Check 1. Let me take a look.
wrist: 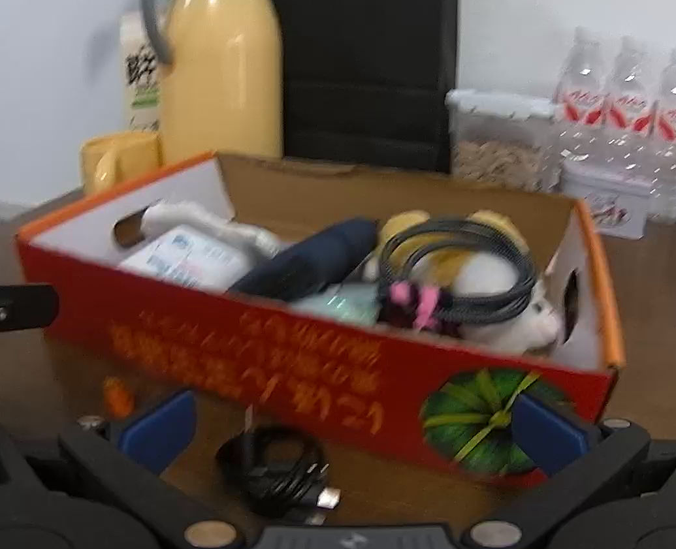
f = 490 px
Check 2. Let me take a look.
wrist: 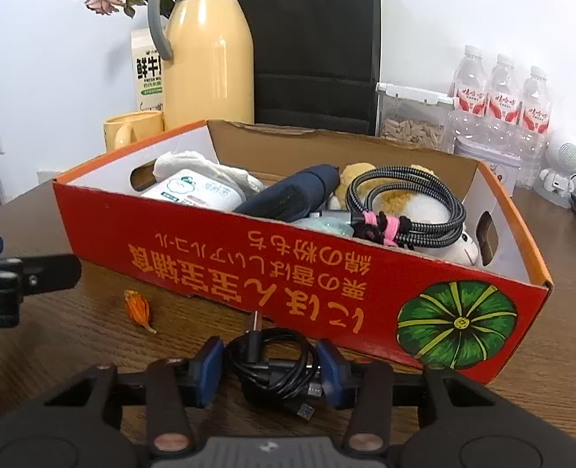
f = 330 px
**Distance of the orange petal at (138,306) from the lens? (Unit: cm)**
18 centimeters

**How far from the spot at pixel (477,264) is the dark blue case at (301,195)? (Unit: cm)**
15 centimeters

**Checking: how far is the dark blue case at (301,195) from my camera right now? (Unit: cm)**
19 centimeters

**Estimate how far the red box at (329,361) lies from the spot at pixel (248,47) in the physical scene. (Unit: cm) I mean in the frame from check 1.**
38 centimeters

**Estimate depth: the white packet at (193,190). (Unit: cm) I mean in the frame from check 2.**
23 centimeters

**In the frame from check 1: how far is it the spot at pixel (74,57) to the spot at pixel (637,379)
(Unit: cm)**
105 centimeters

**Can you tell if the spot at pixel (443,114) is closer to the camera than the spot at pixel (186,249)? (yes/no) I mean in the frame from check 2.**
No

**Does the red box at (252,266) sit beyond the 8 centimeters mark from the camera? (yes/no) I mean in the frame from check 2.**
Yes

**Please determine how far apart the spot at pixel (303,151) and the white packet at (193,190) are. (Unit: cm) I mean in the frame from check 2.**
17 centimeters

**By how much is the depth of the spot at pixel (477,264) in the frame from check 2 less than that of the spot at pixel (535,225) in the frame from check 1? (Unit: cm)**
13 centimeters

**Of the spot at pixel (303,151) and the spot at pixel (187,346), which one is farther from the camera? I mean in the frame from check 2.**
The spot at pixel (303,151)

